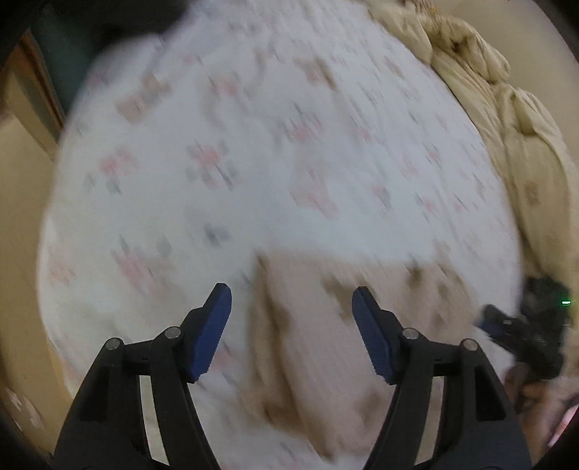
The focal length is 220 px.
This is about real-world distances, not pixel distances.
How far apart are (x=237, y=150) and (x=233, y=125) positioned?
3.0cm

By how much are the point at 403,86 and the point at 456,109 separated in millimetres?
280

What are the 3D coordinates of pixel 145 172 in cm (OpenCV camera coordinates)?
(-12.0, -4.9, 15.1)

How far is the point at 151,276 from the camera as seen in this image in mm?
138

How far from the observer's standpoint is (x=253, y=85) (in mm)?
209

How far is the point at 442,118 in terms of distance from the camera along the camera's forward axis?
362 millimetres

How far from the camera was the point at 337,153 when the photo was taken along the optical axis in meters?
0.227

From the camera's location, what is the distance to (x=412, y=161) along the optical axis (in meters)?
0.275

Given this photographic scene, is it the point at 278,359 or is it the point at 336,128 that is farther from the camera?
the point at 336,128

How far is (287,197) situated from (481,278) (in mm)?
367

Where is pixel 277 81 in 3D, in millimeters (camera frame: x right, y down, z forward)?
(-17, -179, 222)

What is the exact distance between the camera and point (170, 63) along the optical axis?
0.171 meters

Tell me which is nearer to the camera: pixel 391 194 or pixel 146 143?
pixel 146 143

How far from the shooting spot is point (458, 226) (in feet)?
0.931

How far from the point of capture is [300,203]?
198 mm

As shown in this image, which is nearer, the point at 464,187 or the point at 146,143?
the point at 146,143

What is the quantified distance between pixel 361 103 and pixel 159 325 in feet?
1.129
